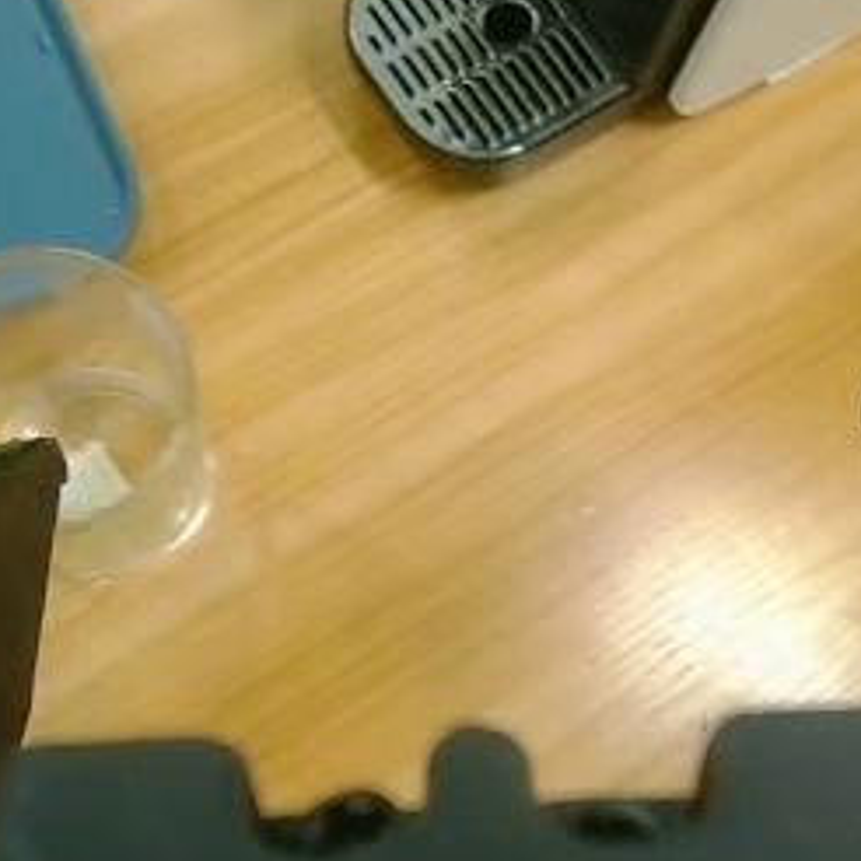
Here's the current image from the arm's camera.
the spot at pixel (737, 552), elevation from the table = 0.000 m
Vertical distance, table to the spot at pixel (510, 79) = 0.024 m
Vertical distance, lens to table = 0.326 m
